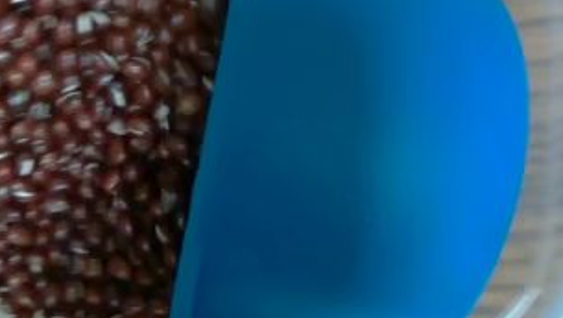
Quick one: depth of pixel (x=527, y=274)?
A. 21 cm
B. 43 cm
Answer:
A.
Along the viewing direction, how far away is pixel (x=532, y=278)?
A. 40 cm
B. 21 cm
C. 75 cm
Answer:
B.
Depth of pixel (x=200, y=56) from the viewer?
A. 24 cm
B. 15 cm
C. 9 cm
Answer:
B.
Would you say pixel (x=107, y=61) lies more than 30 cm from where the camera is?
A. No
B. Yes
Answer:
A.
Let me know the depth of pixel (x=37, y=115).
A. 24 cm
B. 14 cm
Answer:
B.
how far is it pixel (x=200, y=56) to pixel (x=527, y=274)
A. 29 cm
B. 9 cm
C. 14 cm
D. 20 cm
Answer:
C.
